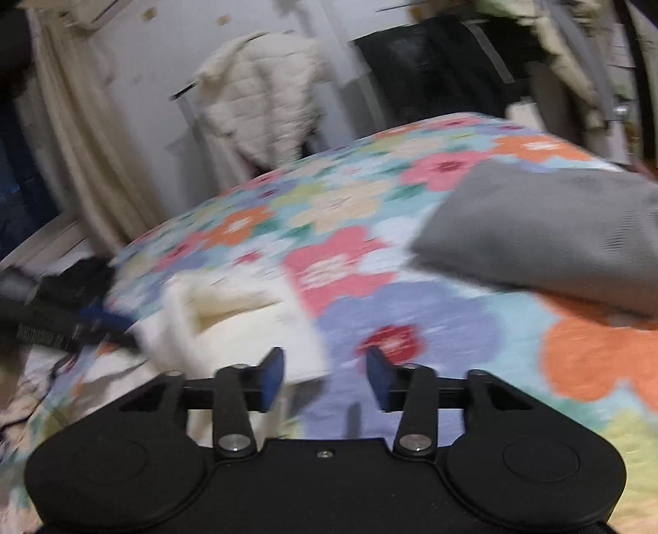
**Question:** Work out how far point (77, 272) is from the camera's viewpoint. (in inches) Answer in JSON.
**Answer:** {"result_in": 23.7}

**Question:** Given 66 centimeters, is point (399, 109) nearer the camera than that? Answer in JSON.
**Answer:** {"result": false}

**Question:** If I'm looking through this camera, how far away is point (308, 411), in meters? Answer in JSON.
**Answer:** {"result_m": 0.192}

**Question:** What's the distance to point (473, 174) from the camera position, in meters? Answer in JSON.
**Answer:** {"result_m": 0.301}

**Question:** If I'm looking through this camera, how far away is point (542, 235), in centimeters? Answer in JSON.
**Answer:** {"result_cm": 17.7}

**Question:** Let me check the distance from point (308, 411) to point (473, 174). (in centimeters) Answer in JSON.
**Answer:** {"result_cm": 29.7}

